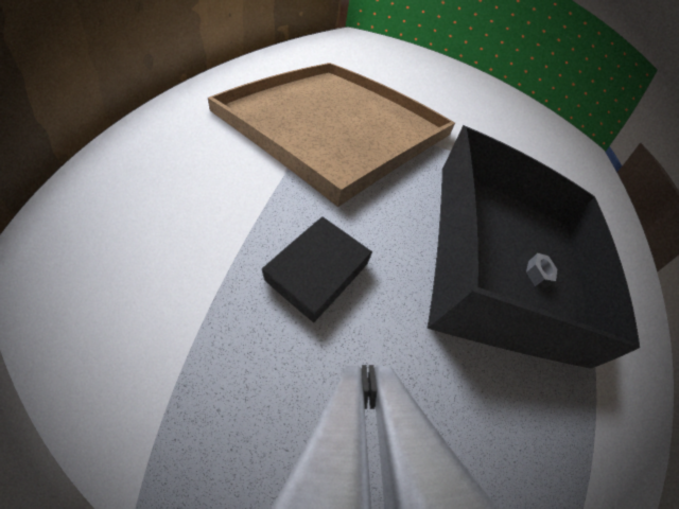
The estimated depth of the nut seen at (x=538, y=274) from the camera is 23.0 centimetres.
The picture puts the box seen at (x=316, y=267) at a depth of 20.0 centimetres.
The z-distance from the camera to the tray seen at (x=331, y=125) is 33.9 centimetres.
Weighing the surface at (x=487, y=182) against the bin seen at (x=507, y=242) for camera distance, the nearer is the bin seen at (x=507, y=242).
